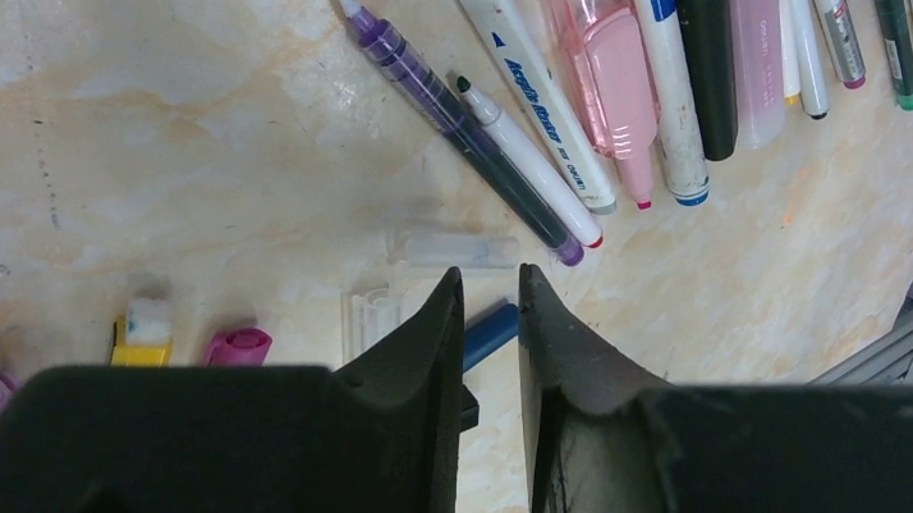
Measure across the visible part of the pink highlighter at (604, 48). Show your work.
True span ≈ 2.4 cm
Opposite edges: (568, 59), (641, 39)
Apparent span = √((641 - 568)² + (59 - 39)²) = 76 px
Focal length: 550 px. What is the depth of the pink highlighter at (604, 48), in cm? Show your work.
Depth = focal length × true span / apparent span = 550 × 2.4 / 76 = 17.4 cm
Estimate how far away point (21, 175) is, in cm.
11.3
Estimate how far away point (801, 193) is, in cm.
28.4
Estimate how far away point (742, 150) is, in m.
0.24
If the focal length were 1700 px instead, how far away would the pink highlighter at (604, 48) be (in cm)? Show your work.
Depth = focal length × true span / apparent span = 1700 × 2.4 / 76 = 53.7 cm
